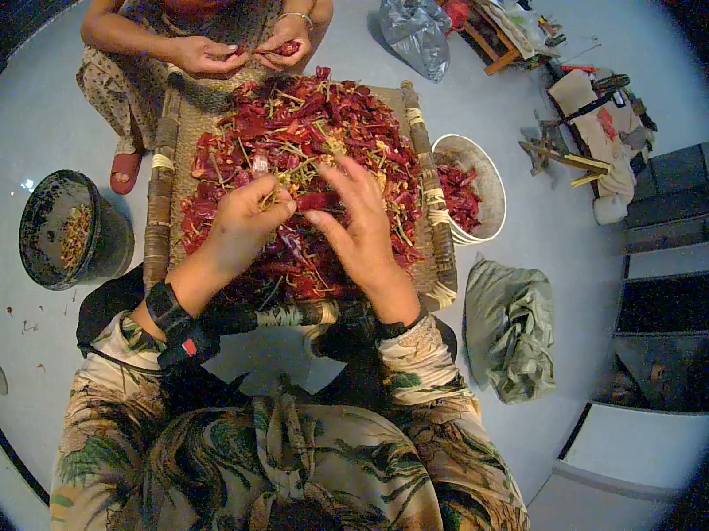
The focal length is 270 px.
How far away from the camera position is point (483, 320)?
2.974 feet

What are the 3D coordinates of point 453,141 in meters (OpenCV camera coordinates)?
(0.290, -0.354, 0.693)

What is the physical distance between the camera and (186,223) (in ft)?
1.228

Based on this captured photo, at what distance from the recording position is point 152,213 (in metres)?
0.319

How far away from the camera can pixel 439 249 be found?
1.783ft

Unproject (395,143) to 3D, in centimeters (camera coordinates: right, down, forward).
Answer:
(8.6, -24.8, 51.1)

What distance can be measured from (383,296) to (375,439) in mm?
162

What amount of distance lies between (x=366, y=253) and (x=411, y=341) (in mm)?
127

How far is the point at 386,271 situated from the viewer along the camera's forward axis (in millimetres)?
313

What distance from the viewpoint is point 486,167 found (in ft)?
2.321

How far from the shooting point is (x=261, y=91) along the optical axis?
1.581 ft

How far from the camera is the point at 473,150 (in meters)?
0.686

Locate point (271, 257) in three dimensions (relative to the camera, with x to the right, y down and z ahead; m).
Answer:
(-0.133, -0.013, 0.425)

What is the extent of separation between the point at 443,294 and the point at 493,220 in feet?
1.232

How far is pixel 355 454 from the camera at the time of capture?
212 mm
